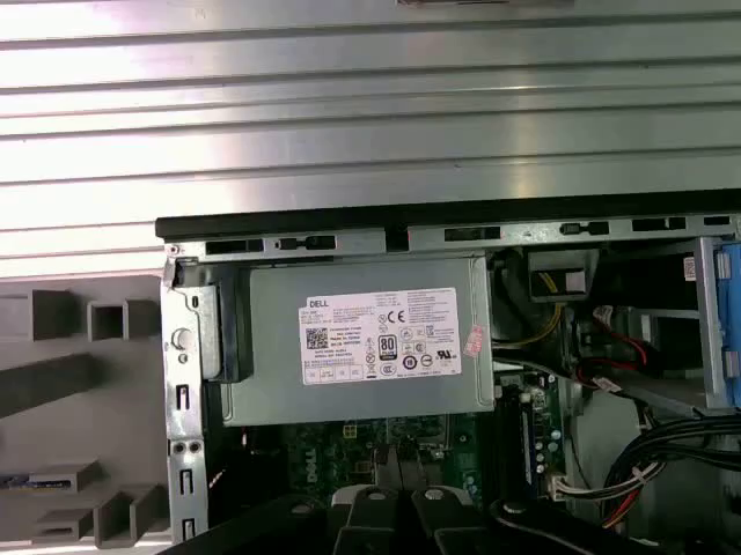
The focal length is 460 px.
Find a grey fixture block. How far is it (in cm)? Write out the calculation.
Position in the image: (39, 315)
Endpoints: (37, 290), (40, 338)
Apparent span = √((40 - 37)² + (338 - 290)²) = 48 px
True span ≈ 3.6 cm
Depth = focal length · true span / apparent span = 460 · 3.6 / 48 = 34.5 cm
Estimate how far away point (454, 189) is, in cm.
38.8
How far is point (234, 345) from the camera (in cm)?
21.2
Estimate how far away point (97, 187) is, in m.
0.381
